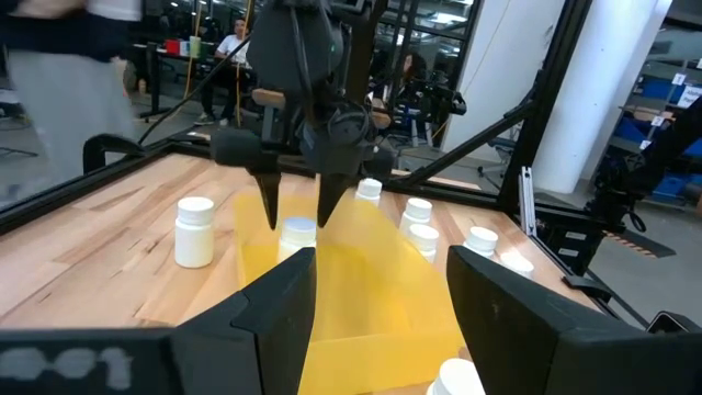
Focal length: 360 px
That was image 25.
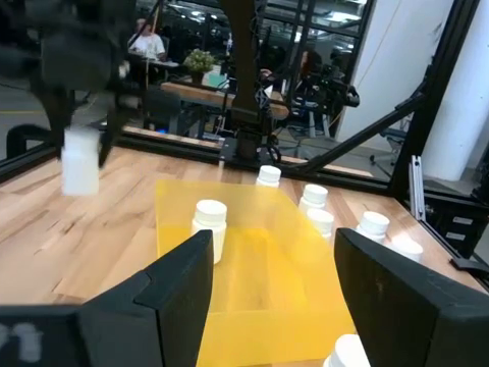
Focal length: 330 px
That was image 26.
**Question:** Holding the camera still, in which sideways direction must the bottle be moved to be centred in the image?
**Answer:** Right.

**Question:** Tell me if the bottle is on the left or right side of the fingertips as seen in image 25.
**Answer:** Left.

